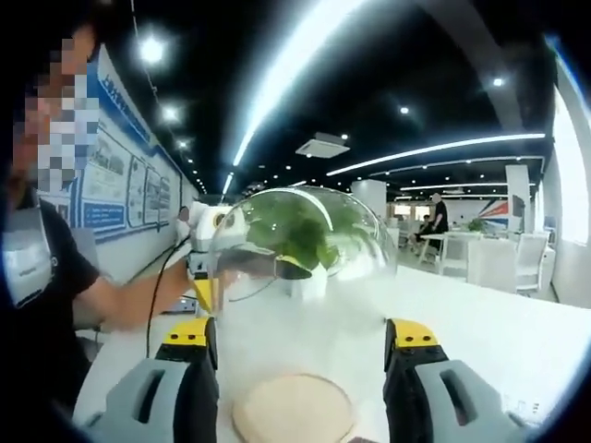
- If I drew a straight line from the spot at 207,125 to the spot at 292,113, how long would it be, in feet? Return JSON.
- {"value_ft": 5.4}
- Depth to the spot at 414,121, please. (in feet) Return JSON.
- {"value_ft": 8.4}
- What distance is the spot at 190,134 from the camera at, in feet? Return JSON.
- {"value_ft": 10.6}
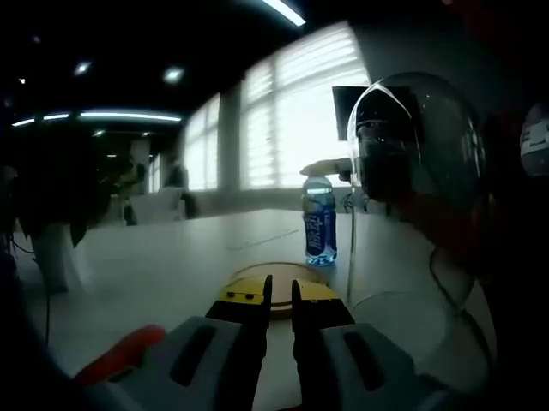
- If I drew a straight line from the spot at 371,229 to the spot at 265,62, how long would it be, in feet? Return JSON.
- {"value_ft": 8.7}
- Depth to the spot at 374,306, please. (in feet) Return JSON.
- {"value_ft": 0.7}
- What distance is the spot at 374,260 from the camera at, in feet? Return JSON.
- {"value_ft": 1.2}
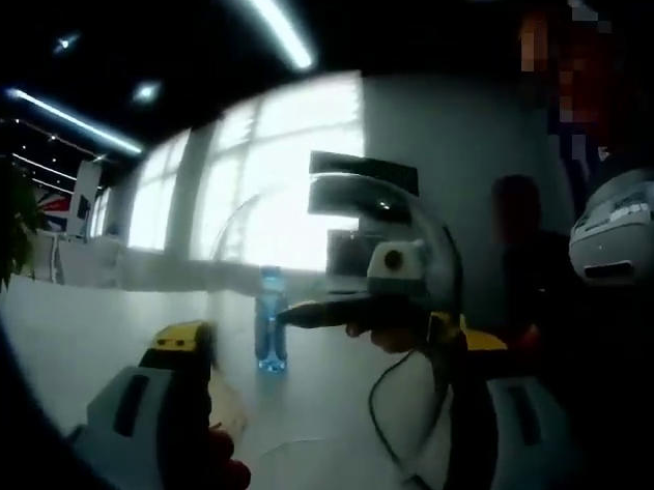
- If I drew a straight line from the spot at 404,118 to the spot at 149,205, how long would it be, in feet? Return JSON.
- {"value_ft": 12.5}
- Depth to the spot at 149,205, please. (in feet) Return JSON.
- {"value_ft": 8.9}
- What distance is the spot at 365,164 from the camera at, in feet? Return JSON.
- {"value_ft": 3.9}
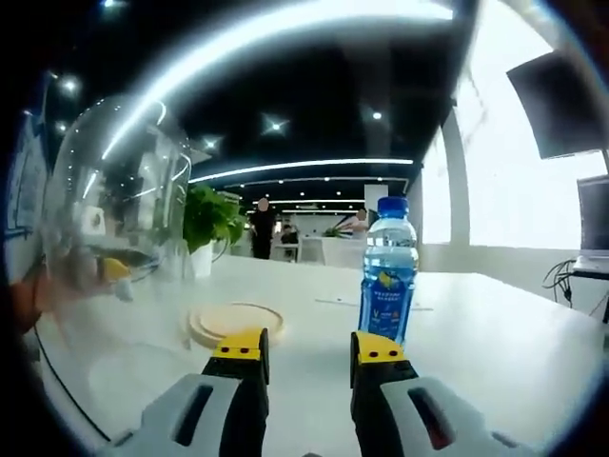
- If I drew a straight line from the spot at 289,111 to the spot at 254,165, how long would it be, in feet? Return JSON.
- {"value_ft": 6.4}
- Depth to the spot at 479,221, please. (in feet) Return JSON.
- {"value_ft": 5.1}
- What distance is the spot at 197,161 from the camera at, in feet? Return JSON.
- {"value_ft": 12.2}
